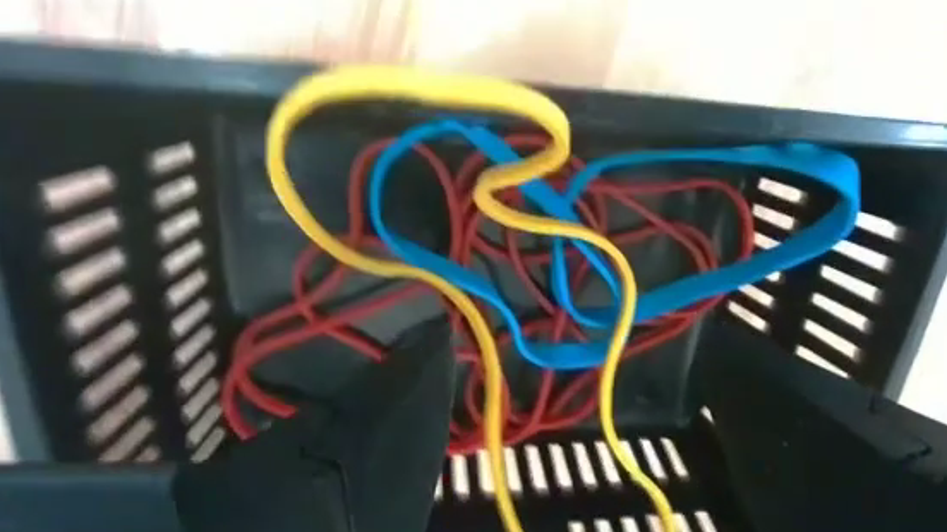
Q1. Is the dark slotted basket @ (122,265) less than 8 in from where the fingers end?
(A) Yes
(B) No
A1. (A) Yes

